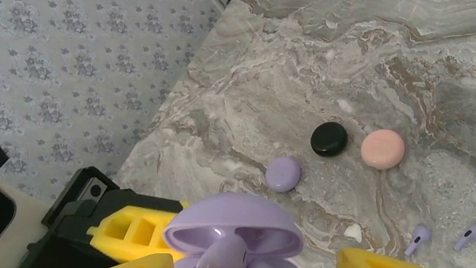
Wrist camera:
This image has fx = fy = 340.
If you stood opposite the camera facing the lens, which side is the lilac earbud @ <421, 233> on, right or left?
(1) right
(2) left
2
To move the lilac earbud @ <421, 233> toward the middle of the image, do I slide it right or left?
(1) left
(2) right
1
